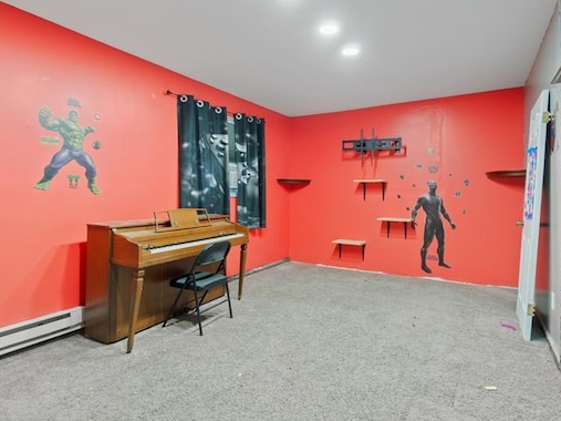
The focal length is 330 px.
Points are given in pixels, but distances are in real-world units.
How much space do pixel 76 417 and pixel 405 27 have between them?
3394mm

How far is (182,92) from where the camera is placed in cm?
382

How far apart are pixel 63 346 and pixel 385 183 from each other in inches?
164

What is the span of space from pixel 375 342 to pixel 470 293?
1.98 meters

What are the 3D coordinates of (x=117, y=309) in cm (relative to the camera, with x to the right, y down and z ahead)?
(-129, 79, 271)

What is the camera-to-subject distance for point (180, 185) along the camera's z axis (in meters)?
3.76

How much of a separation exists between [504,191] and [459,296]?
1.48 meters

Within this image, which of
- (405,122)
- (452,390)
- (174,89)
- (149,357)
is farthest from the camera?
(405,122)

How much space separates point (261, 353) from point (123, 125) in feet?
7.98

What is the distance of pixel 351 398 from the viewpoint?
6.29ft

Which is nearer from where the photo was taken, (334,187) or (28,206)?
(28,206)

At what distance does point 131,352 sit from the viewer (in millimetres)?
2529

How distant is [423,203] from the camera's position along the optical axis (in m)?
4.56

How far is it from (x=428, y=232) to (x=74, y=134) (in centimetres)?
424

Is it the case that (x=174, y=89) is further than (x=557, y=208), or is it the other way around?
(x=174, y=89)

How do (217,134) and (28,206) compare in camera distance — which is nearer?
(28,206)

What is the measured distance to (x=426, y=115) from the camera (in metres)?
4.52

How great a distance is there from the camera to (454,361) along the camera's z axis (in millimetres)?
2311

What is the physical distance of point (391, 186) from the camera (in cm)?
480

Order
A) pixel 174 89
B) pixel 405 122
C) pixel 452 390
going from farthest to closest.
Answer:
pixel 405 122, pixel 174 89, pixel 452 390

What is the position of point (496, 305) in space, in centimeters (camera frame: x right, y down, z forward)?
(231, 101, 345)

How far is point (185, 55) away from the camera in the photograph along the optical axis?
3292mm

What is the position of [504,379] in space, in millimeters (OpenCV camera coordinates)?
(1440, 1085, 2069)
